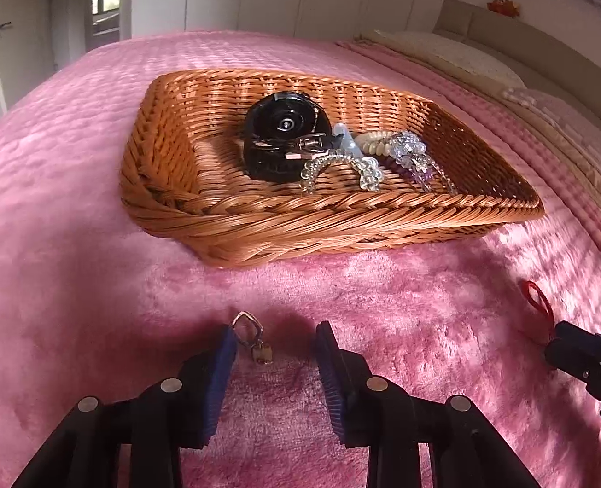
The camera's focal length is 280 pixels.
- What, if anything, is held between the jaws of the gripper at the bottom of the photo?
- Nothing, the jaws are open
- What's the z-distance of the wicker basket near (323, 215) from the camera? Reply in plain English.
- 0.092 m, roughly.
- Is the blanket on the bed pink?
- Yes, the blanket is pink.
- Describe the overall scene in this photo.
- A woven basket holding a black item and several shiny, beaded-looking accessories sits on a bed with a fuzzy pink cover. Dark gripper jaws reach in from the bottom, with a small metallic item lying near them. Another dark gripper part and a red loop are visible at the right, and pillows and a headboard are in the background.
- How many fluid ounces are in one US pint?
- There are 16 US fluid ounces in one US pint.
